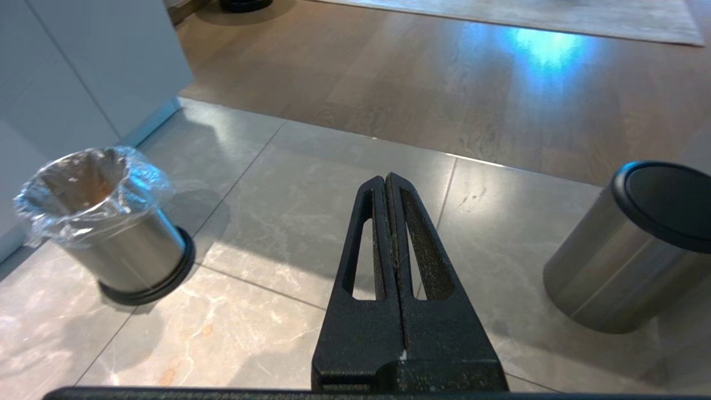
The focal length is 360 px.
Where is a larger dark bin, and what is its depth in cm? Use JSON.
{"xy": [627, 250], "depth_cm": 59.1}
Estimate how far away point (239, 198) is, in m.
0.988
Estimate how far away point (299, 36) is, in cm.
157.5
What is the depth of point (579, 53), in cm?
140.8
